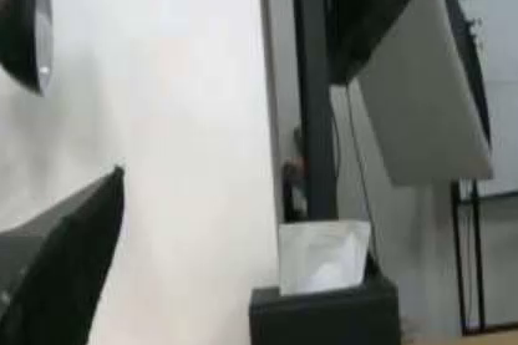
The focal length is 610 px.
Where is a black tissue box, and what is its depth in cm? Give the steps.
Pixel: (315, 341)
Edge pixels: (252, 343), (399, 326)
Size in the image = sqrt((399 - 252)**2 + (343 - 326)**2) = 148 px
Physical size ~ 19.4 cm
Depth = focal length * physical size / size in the image = 610 * 19.4 / 148 = 80.0 cm
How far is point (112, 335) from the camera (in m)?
0.96
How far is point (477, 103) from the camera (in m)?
2.02
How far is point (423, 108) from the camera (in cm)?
206.5
